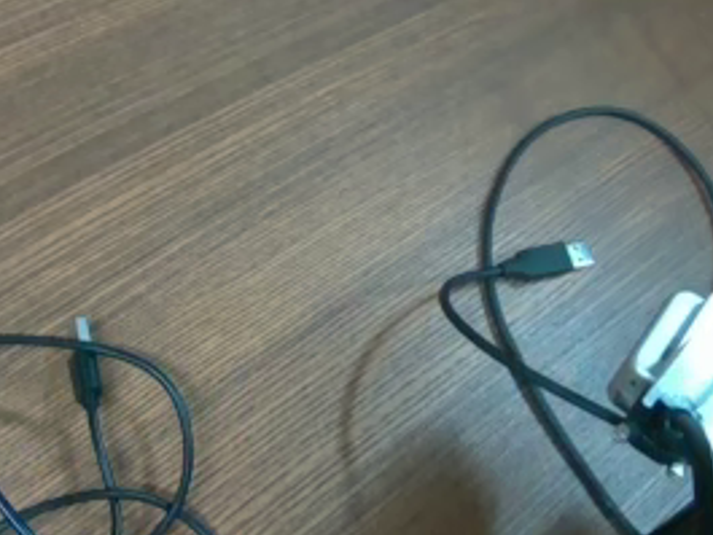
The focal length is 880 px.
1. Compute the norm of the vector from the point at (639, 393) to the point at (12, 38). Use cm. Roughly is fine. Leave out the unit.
28
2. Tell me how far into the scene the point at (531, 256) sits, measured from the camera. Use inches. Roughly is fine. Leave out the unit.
15
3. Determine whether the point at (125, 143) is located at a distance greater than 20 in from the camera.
no
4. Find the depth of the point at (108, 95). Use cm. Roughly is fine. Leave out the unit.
36
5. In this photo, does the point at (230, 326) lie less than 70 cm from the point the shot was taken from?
yes
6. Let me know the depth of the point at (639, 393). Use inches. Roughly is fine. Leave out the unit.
10
